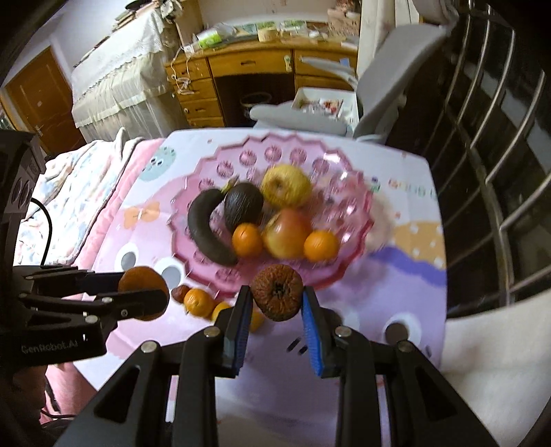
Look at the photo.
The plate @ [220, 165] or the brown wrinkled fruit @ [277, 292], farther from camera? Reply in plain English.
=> In terms of distance to the camera, between the plate @ [220, 165] and the brown wrinkled fruit @ [277, 292] the larger belongs to the plate.
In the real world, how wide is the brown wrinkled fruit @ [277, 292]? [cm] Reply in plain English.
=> Edge to edge, the brown wrinkled fruit @ [277, 292] spans 2.8 centimeters.
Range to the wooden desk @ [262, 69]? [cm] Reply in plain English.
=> From the lens, the wooden desk @ [262, 69] is about 85.9 centimeters away.
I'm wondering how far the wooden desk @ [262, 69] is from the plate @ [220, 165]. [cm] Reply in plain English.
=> The distance from the plate @ [220, 165] to the wooden desk @ [262, 69] is 93.7 centimeters.
